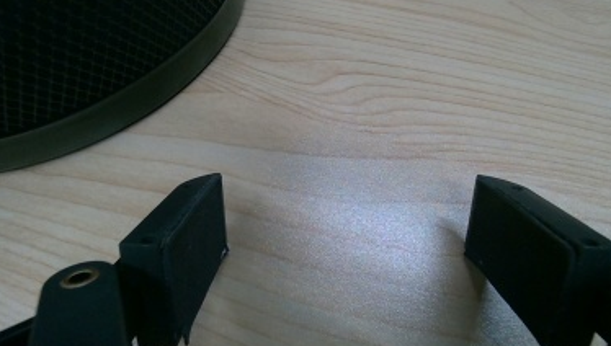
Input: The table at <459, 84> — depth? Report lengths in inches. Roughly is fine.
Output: 5 inches
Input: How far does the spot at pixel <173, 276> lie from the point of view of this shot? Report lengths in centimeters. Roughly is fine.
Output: 6 centimeters
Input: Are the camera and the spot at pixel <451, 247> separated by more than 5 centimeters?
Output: yes
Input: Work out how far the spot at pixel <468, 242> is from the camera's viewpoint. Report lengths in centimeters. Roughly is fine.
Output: 10 centimeters
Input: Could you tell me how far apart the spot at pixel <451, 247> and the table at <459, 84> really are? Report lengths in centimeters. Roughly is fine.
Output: 7 centimeters
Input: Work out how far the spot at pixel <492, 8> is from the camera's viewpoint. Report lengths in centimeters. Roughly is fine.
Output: 16 centimeters
